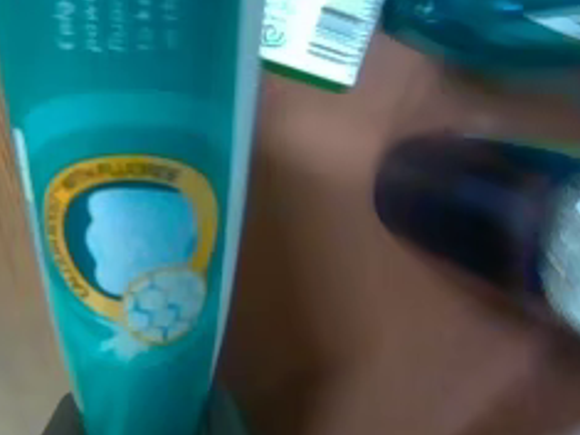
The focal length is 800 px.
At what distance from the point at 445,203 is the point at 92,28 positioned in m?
0.188

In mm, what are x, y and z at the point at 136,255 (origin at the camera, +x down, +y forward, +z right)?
(3, 67, -13)

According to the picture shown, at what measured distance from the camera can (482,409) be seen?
30.1 cm

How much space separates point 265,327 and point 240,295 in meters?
0.014

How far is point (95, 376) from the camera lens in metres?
0.073

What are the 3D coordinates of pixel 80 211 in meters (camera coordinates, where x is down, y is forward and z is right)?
(0.000, 0.065, -0.017)

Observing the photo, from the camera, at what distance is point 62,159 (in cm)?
6.2

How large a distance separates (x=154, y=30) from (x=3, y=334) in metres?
0.211

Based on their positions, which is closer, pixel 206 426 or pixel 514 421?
pixel 206 426

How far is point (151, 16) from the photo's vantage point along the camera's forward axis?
58 millimetres

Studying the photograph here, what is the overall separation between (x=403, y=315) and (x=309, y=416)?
46mm

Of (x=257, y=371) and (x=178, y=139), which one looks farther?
(x=257, y=371)

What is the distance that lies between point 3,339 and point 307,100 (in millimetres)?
124

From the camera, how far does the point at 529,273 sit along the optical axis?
198mm

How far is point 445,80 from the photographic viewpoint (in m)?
0.275

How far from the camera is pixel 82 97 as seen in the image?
0.060m

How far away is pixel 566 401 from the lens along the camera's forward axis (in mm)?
310

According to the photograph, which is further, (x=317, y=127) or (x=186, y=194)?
(x=317, y=127)

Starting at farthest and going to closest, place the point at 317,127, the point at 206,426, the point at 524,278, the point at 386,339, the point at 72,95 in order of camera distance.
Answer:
the point at 386,339, the point at 317,127, the point at 524,278, the point at 206,426, the point at 72,95

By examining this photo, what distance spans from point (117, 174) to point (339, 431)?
0.237 m

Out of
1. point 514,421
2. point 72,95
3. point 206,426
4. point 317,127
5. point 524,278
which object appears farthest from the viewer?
point 514,421

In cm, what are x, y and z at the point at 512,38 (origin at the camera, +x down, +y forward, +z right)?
(-4.6, 21.5, 5.5)

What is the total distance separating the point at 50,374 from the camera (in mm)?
254
